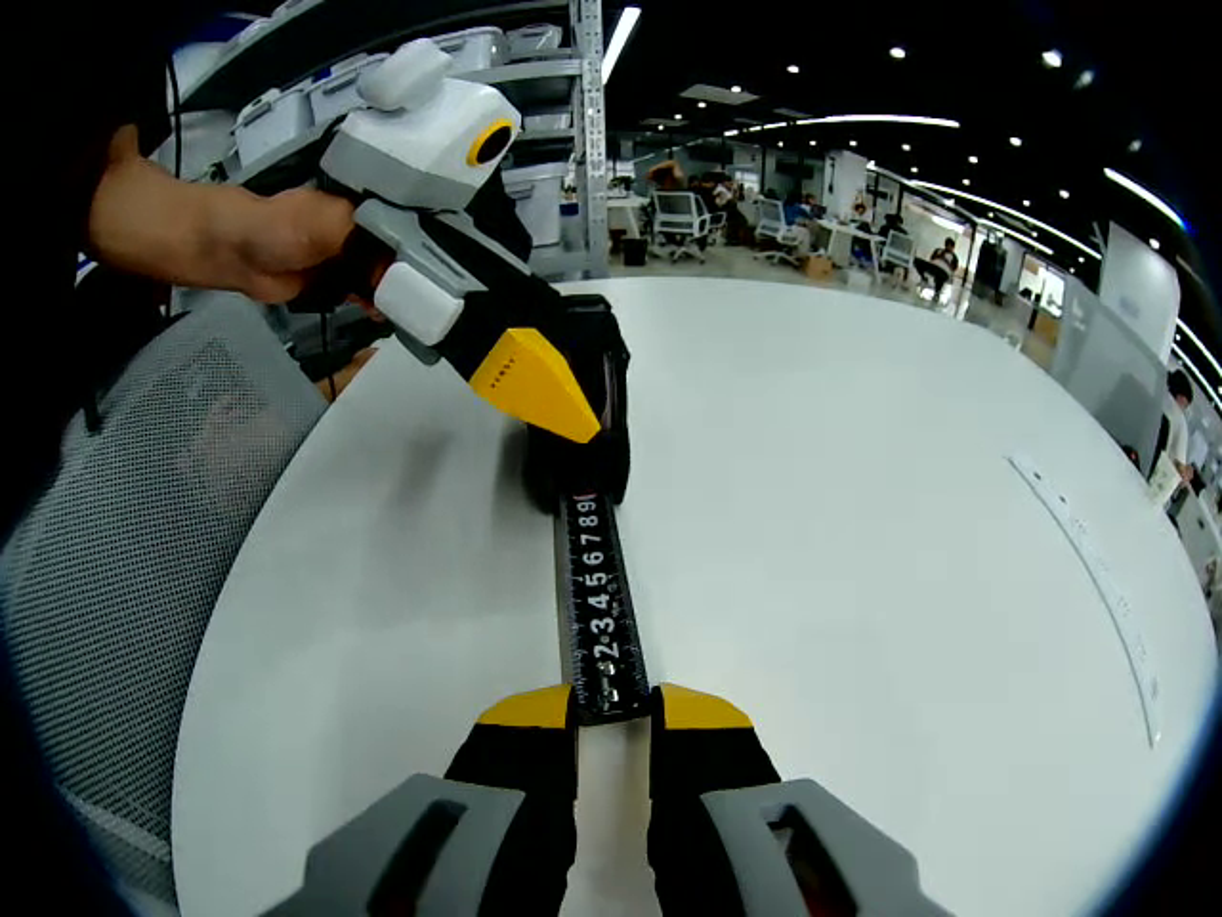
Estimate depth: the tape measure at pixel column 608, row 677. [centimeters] 11.2cm
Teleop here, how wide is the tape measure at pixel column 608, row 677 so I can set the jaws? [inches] 0.9in
